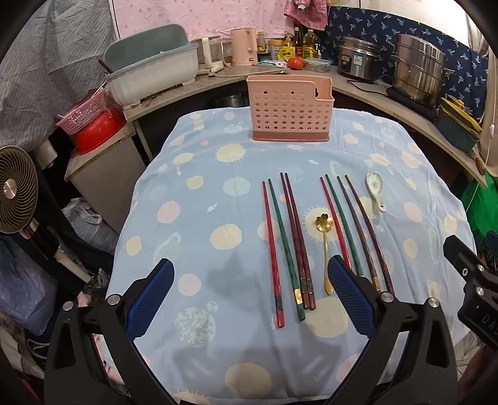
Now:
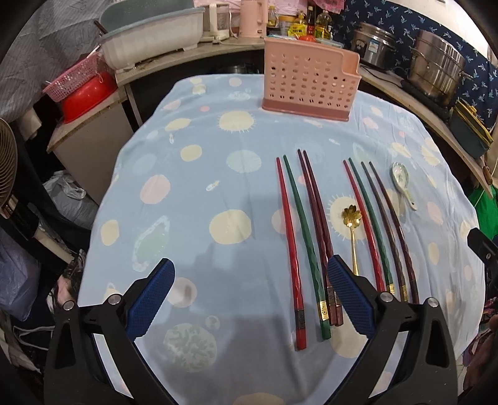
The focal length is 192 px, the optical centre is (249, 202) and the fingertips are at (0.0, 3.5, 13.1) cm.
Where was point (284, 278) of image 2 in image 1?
[266, 273]
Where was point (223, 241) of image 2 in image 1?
[220, 247]
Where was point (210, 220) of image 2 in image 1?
[211, 232]
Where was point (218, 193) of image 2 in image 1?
[217, 213]
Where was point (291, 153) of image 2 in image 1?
[275, 176]
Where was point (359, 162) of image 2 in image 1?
[335, 177]
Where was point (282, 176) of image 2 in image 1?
[266, 196]
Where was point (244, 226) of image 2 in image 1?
[236, 235]
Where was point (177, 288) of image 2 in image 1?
[186, 281]
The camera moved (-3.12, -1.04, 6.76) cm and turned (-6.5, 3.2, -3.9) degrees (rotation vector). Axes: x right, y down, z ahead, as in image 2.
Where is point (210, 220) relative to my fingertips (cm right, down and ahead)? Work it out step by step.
Same point in image 1: (211, 232)
Lens distortion: too large to triangulate
Depth by eye ≈ 21.2 cm
Right of the camera = (x - centre x) · depth / focal length = (210 - 249) · 21.2 / 192 = -4.3 cm
Down from the camera = (y - centre y) · depth / focal length = (220 - 202) · 21.2 / 192 = 2.0 cm
Offset = (right, down, depth) - fingertips = (-4.3, 2.0, 21.2) - (0.0, 3.5, 13.1) = (-4.3, -1.5, 8.1) cm
Between the fingers? no
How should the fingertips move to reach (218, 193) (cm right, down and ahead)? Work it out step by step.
Same point in image 1: (217, 213)
Lens distortion: too large to triangulate
Depth by eye ≈ 23.3 cm
Right of the camera = (x - centre x) · depth / focal length = (218 - 249) · 23.3 / 192 = -3.8 cm
Down from the camera = (y - centre y) · depth / focal length = (193 - 202) · 23.3 / 192 = -1.1 cm
Offset = (right, down, depth) - fingertips = (-3.8, -1.1, 23.3) - (0.0, 3.5, 13.1) = (-3.8, -4.6, 10.2) cm
Between the fingers? no
